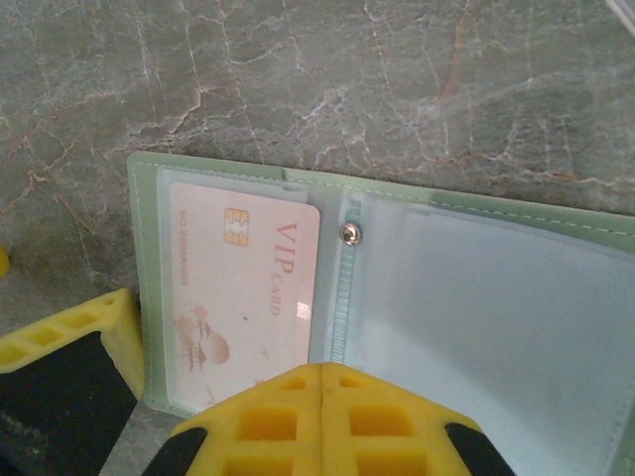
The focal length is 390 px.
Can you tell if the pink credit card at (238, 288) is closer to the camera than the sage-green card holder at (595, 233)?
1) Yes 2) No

2) No

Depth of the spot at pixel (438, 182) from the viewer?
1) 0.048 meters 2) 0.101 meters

2) 0.101 meters

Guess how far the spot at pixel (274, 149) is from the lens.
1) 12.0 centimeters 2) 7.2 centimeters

1) 12.0 centimeters

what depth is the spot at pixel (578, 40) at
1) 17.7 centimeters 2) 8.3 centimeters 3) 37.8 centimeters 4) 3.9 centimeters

2) 8.3 centimeters

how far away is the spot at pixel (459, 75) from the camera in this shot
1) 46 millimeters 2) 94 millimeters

2) 94 millimeters

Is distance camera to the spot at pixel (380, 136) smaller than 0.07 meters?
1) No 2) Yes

1) No

